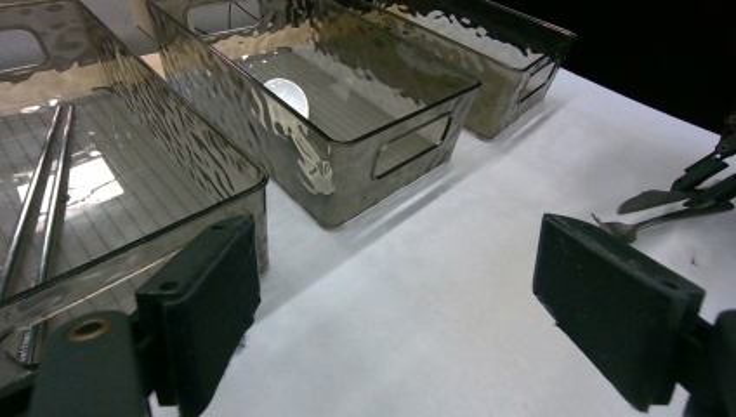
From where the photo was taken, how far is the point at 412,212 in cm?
29.2

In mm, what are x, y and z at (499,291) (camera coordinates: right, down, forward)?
(88, 55, 252)

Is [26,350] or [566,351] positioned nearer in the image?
[26,350]

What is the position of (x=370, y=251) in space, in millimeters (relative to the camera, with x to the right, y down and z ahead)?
(2, 29, 260)

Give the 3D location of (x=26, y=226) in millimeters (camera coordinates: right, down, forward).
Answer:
(-210, 11, 230)

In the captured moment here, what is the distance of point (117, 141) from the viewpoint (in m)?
0.296

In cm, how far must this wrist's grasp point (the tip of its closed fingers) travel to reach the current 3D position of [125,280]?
12.1

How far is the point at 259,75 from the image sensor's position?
0.401 m

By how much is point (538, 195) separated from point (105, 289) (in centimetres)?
31.6

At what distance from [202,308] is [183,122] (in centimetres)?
20.6

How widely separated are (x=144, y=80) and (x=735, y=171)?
0.547 m

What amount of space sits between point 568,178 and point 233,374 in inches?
12.80

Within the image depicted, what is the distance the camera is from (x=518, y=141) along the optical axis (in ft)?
1.267

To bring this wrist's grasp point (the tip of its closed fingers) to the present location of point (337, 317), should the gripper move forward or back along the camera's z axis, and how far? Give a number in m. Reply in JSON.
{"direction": "forward", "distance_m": 0.109}

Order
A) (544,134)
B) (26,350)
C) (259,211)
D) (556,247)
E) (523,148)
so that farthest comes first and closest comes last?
(544,134), (523,148), (259,211), (26,350), (556,247)

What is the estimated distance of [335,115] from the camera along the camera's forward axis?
1.204ft

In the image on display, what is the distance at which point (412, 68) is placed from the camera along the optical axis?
337 mm

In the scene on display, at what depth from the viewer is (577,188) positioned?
344mm

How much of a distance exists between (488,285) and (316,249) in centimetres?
11.8

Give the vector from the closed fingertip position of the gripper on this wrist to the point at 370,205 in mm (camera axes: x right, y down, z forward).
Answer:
(-8, -10, 169)

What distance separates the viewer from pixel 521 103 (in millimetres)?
381

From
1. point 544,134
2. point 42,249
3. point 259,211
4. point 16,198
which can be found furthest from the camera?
point 544,134

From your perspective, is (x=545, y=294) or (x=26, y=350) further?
(x=26, y=350)

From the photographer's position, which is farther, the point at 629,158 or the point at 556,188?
the point at 629,158

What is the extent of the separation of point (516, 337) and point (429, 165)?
0.493ft

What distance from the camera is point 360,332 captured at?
0.218 meters

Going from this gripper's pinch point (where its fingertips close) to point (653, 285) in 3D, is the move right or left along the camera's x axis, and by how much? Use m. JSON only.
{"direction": "right", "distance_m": 0.040}
